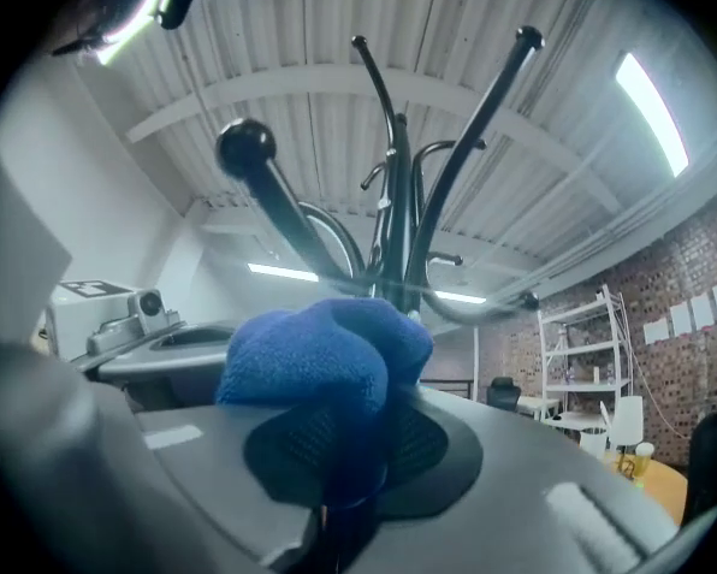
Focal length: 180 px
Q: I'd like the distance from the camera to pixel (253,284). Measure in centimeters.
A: 414 centimeters.
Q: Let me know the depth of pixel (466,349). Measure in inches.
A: 163 inches.
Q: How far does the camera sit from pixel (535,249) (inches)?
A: 82 inches.
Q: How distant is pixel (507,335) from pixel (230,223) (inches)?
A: 205 inches.
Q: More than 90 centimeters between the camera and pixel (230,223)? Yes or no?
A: Yes.
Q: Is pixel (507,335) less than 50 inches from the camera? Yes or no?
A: No.
